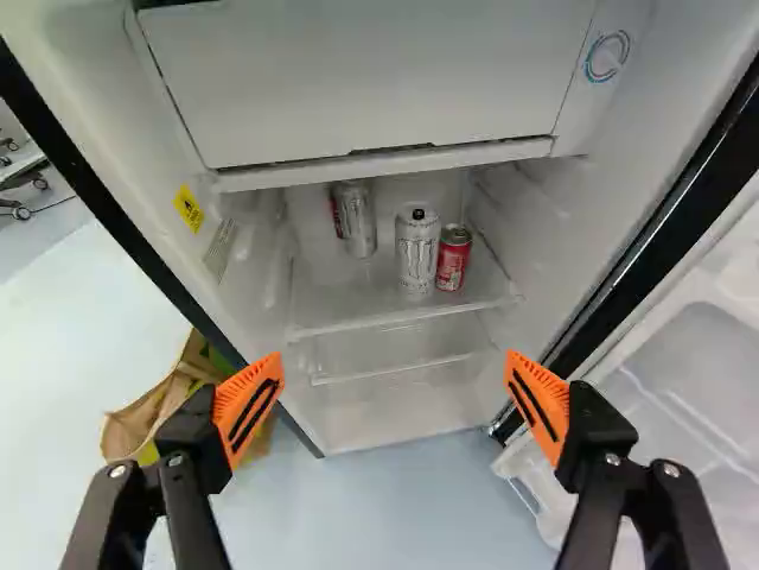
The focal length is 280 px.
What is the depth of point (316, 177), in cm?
27.7
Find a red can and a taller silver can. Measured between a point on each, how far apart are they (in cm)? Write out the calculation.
Red can: at (454, 236), depth ≈ 43.1 cm
Taller silver can: at (418, 222), depth ≈ 37.0 cm
Offset in the image plane ≈ 6.2 cm
Depth offset = 43.1 - 37.0 = 6.1 cm
Distance = √(offset in the image plane² + depth offset²) = √(6.2² + 6.1²) = 8.7 cm
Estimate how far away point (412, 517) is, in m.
0.591
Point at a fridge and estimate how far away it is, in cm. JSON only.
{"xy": [584, 131], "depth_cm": 28.6}
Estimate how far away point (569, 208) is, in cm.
34.3
